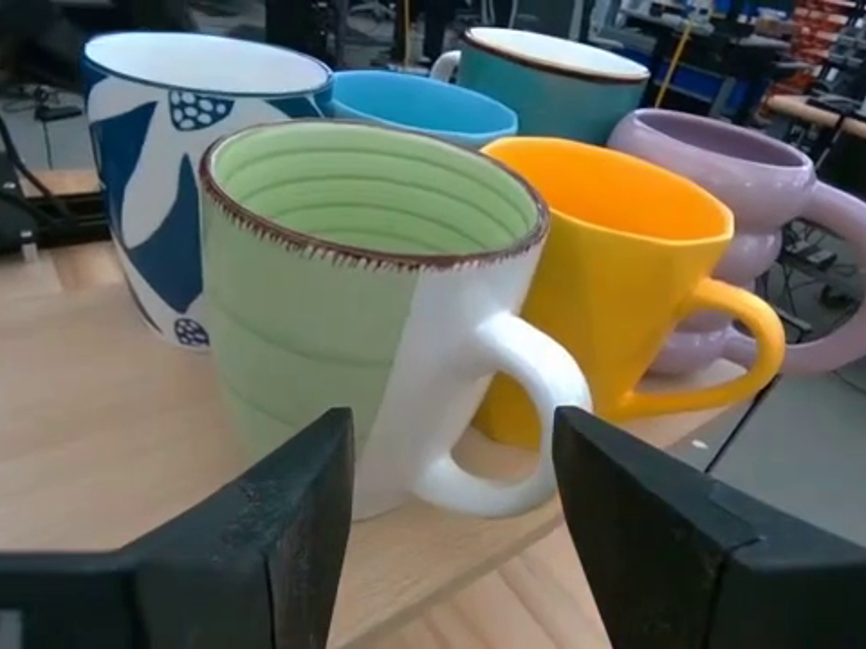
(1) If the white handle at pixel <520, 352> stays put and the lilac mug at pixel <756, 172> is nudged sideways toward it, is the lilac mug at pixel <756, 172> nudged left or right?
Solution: left
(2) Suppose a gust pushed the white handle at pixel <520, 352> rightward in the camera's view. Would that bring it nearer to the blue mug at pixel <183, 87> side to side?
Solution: no
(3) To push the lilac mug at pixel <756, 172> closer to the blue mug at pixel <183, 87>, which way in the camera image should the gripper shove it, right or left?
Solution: left
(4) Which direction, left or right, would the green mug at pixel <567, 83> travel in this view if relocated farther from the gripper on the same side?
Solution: right
